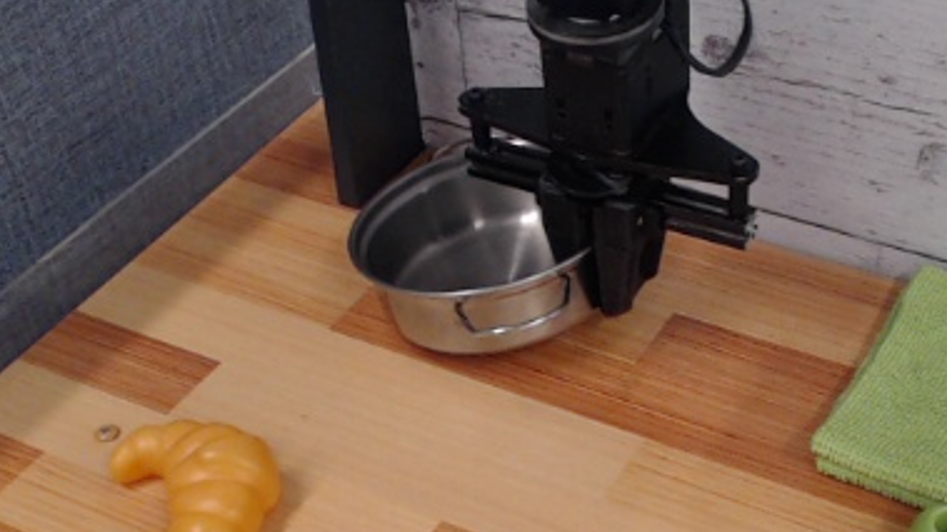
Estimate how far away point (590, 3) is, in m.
0.428
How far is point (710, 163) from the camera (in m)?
0.461
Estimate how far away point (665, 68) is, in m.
0.469
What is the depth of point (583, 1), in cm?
42.8
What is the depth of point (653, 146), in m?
0.468
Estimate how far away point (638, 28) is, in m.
0.431
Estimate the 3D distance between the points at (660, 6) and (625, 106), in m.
0.030
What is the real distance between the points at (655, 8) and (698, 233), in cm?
7.4
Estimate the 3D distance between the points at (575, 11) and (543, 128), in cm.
5.2
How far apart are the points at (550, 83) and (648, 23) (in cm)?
3.8
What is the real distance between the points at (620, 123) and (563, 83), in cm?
2.1
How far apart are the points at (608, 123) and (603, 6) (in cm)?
3.9
